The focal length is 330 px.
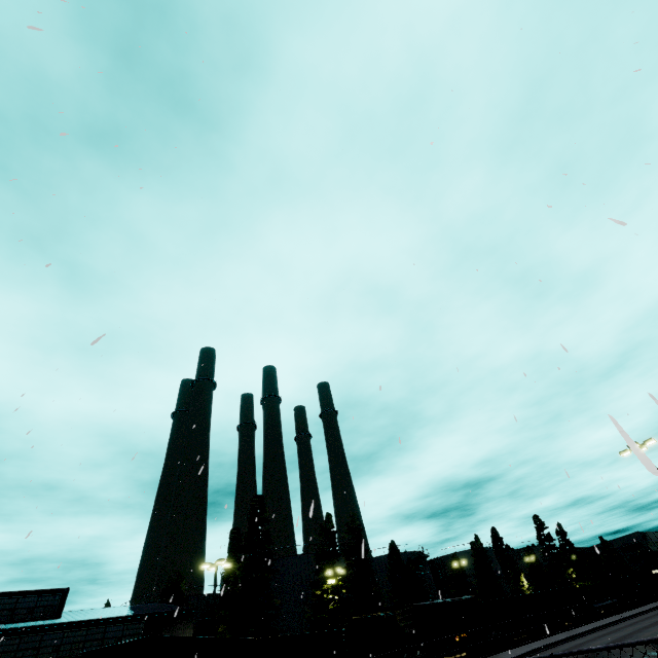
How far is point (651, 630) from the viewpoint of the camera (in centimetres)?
2620

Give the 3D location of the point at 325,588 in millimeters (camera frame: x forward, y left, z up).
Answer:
(38312, 419, -30231)

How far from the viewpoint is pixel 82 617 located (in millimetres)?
26453

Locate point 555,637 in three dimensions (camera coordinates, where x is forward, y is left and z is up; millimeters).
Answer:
(36188, -24935, -33982)

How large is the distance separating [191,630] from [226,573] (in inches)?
467

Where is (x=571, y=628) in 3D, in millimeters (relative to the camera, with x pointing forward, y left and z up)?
(43906, -32312, -39996)

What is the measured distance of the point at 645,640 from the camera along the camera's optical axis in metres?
3.14

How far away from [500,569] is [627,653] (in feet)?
197

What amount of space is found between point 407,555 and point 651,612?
3280cm

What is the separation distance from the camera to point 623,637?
85.0 ft

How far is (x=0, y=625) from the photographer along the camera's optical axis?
2409cm

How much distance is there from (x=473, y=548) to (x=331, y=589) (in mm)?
37875

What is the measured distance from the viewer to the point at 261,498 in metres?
43.8

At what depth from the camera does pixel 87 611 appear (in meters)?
31.6

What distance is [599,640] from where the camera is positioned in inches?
1109

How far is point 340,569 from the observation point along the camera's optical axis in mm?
38156
